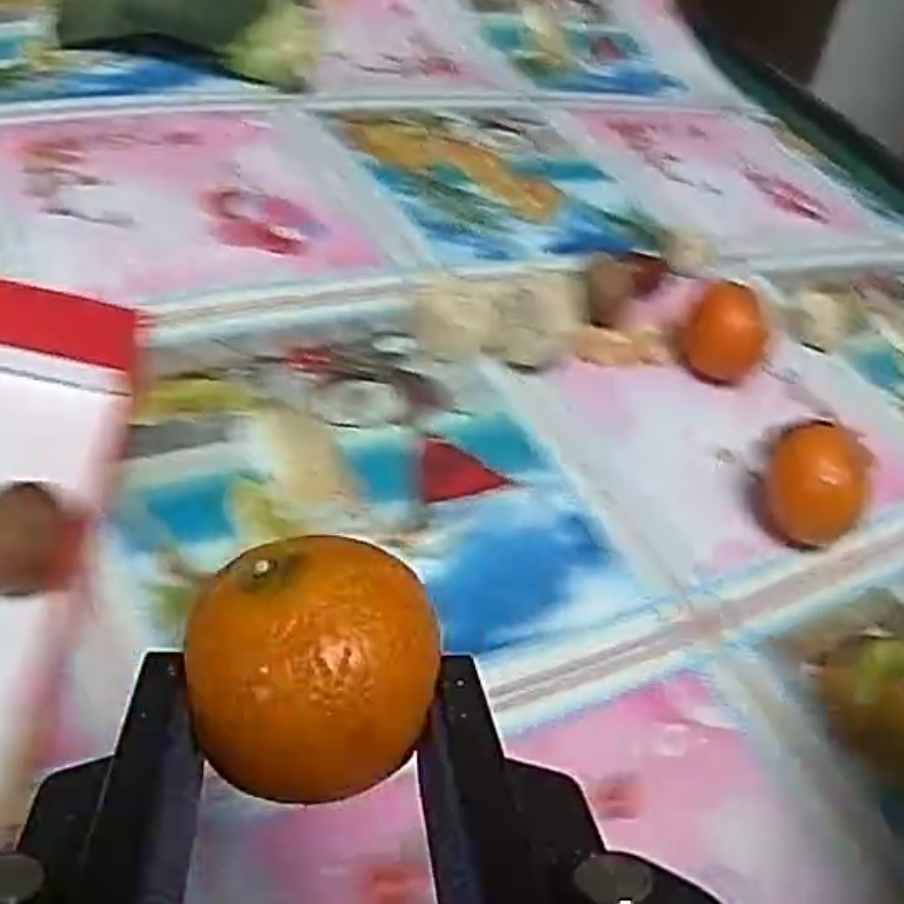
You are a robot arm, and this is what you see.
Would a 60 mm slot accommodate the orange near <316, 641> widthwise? yes
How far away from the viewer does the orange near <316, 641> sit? 10.4 cm
